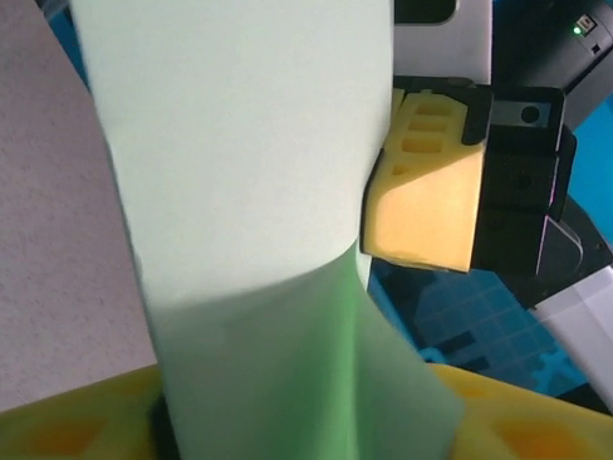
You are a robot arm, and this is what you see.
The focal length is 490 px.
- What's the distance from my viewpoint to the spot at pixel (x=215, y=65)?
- approx. 6.7 cm
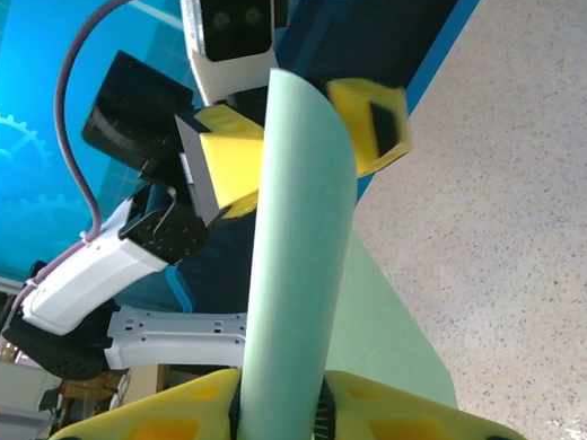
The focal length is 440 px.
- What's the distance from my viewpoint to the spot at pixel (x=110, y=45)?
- approx. 59.5 cm
